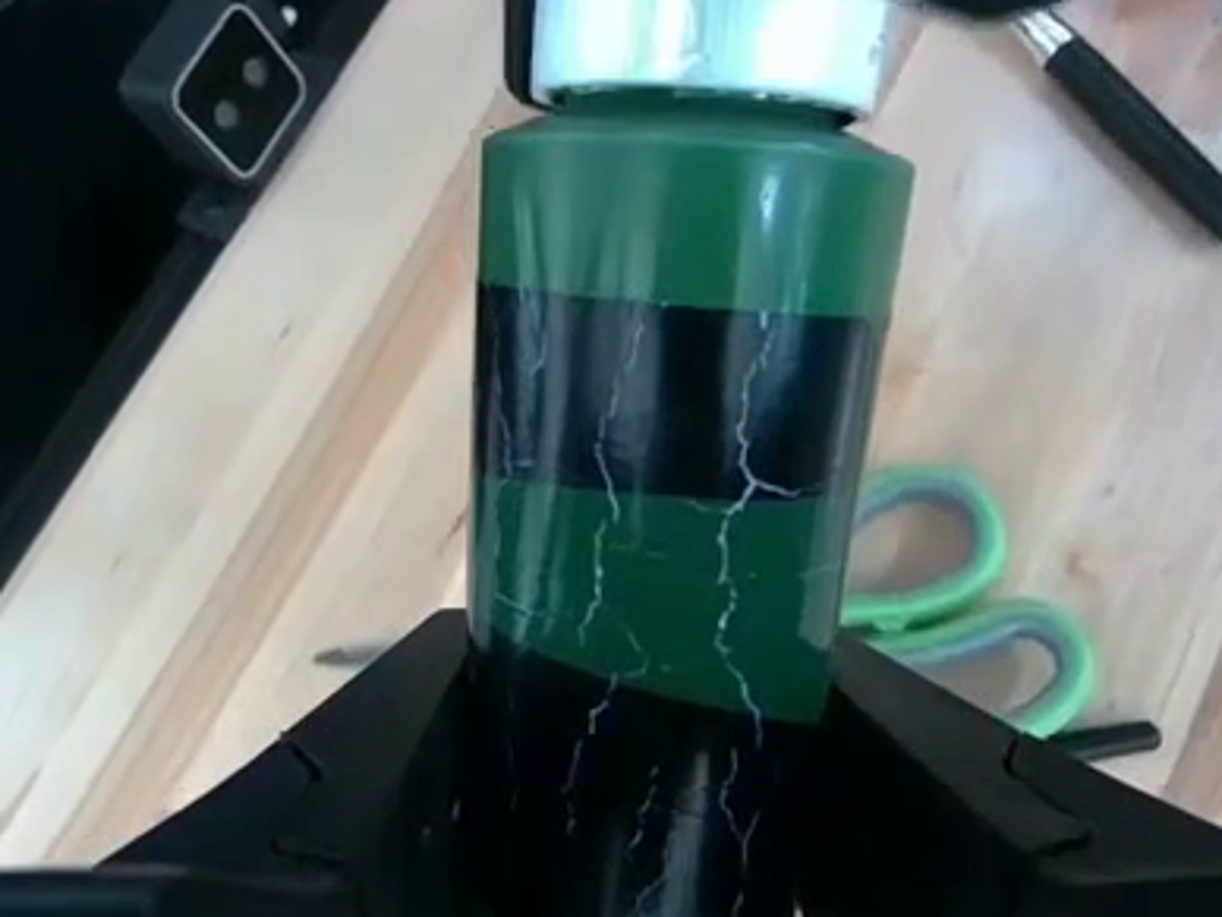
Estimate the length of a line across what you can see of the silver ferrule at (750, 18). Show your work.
Real size: about 2.6 cm
Edges: (537, 9), (886, 24)
Apparent size = sqrt((886 - 537)^2 + (24 - 9)^2) = 349 px
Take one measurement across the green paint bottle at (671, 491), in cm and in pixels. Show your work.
Real size: about 3.0 cm
Edges: (476, 484), (850, 499)
Apparent size = sqrt((850 - 476)^2 + (499 - 484)^2) = 374 px
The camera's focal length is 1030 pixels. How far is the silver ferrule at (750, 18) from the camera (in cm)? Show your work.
Depth = focal length * real size / apparent size = 1030 * 2.6 / 349 = 7.7 cm
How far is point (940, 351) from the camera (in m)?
0.27
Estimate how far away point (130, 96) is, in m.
0.32
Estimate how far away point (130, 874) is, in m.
0.04
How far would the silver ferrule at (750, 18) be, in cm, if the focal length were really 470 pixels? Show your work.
Depth = focal length * real size / apparent size = 470 * 2.6 / 349 = 3.5 cm
